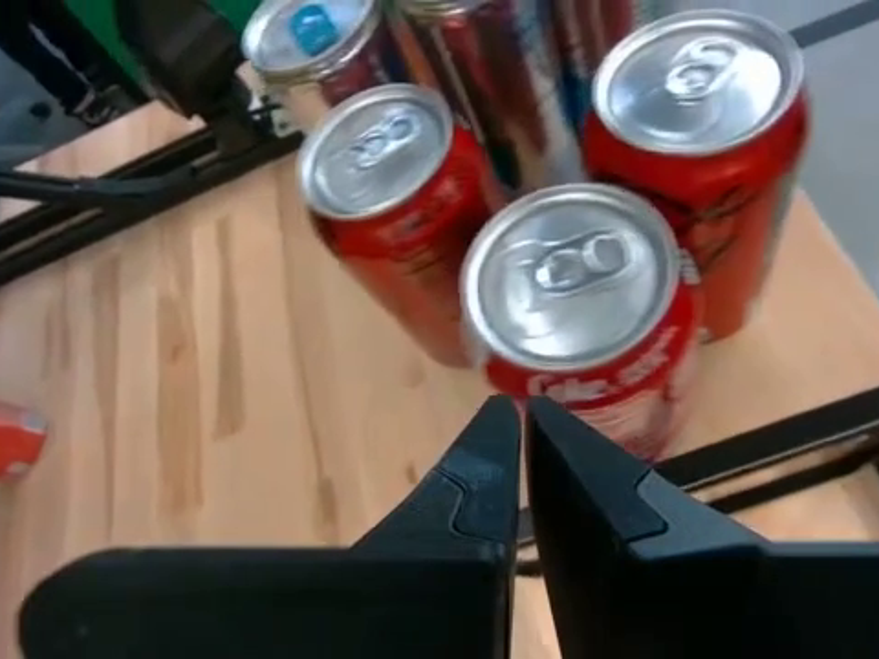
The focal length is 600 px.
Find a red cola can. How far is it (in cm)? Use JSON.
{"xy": [394, 171], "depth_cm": 18.6}
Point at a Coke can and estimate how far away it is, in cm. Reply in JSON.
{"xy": [321, 52], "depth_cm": 20.6}
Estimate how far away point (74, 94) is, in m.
2.210
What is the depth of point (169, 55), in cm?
49.9
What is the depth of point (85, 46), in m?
2.126
